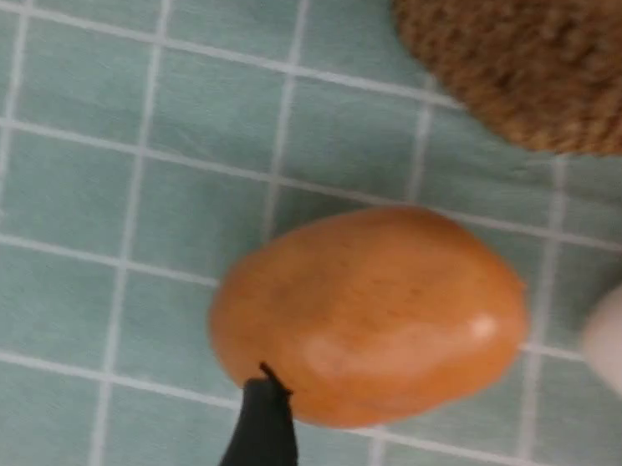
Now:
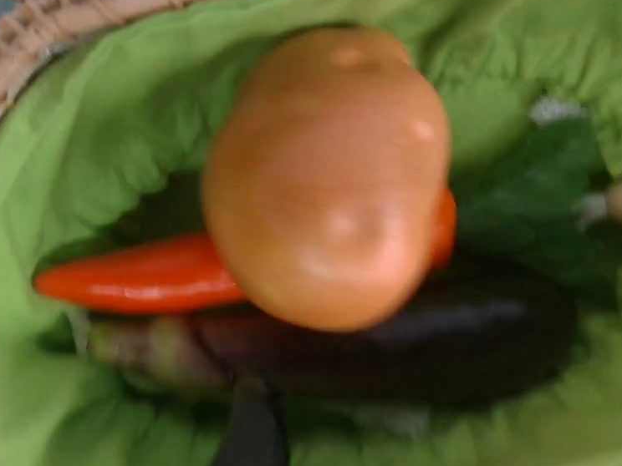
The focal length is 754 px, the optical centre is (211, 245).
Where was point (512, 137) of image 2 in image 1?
out of view
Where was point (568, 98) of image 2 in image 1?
out of view
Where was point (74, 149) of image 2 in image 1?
out of view
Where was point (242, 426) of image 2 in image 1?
on the gripper
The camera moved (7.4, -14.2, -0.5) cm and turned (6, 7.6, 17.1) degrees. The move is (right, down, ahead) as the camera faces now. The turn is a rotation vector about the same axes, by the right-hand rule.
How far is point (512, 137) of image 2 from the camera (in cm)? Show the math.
In image 1: out of view, so can't triangulate
Estimated depth ≈ 27.7 cm
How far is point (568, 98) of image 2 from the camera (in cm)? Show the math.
In image 1: out of view, so can't triangulate
Estimated depth ≈ 26.8 cm
